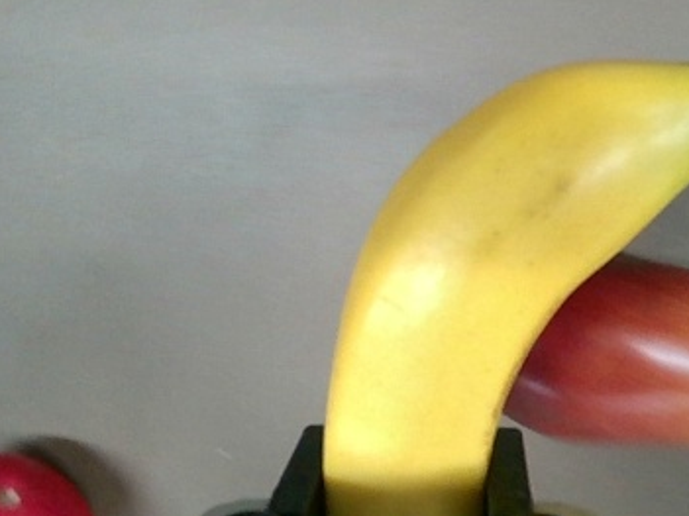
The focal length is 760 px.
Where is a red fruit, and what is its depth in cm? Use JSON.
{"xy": [654, 356], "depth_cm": 23.9}
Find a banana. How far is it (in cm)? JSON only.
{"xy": [536, 189], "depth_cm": 12.4}
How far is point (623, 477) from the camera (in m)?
0.30
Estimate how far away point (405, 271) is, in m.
0.13
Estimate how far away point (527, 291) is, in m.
0.13
